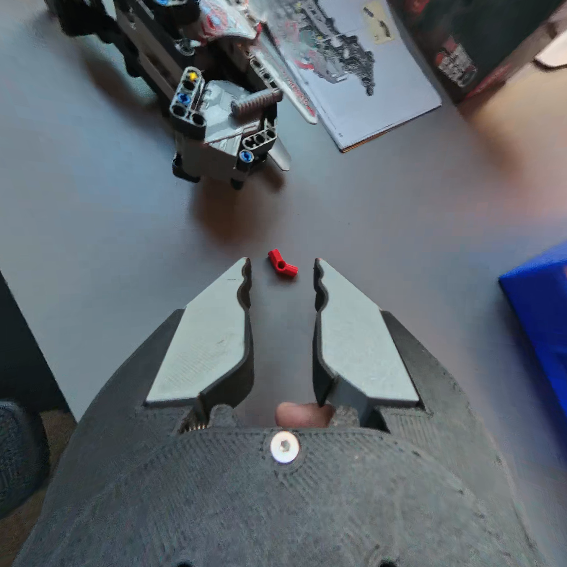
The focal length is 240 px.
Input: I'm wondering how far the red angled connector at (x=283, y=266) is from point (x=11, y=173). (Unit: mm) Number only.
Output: 169
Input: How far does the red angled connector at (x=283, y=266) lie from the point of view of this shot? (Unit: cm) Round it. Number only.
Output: 16
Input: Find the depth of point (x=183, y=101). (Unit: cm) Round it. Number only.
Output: 11
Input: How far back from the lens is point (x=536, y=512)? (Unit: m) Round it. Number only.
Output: 0.18
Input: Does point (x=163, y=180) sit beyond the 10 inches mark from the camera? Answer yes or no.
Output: No
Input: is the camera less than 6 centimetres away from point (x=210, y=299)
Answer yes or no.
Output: No
